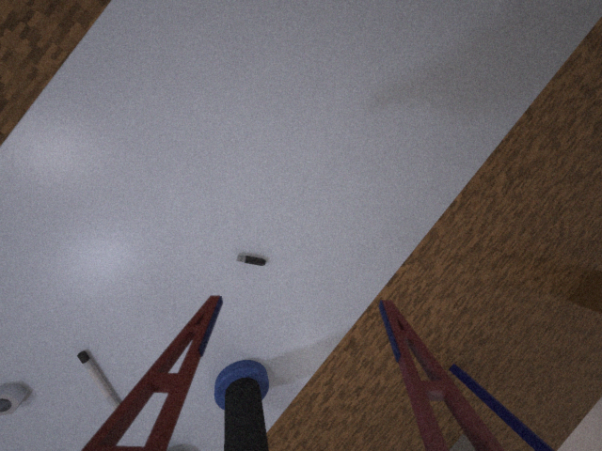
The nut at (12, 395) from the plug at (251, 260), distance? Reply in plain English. It's about 34.7 centimeters.
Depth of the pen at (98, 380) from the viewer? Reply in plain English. Maybe 35.7 centimeters.
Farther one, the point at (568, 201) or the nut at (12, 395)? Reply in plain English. The point at (568, 201).
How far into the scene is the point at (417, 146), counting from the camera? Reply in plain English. I'd estimate 42.0 centimeters.
